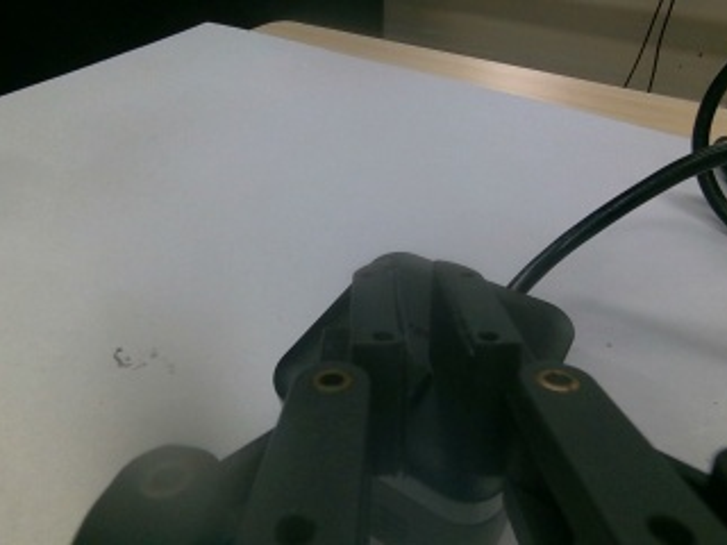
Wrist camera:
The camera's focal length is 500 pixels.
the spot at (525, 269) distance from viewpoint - 18 cm.
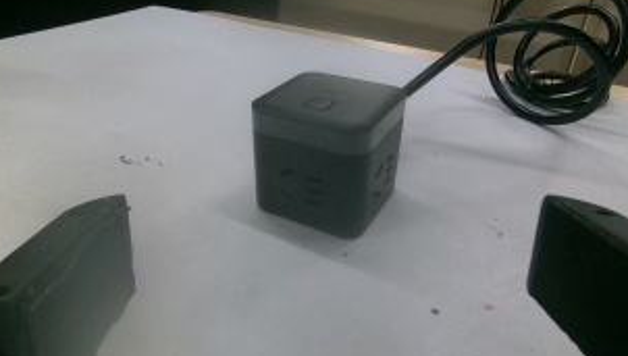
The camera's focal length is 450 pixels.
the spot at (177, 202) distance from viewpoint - 24 cm.
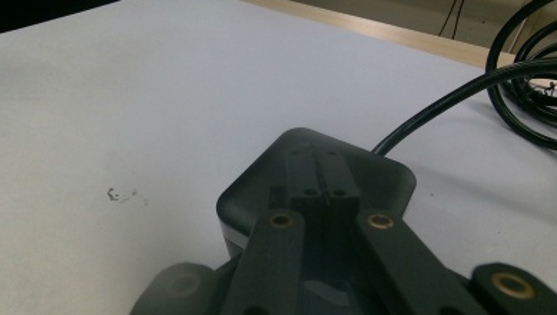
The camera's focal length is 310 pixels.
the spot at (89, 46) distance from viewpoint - 35 cm.
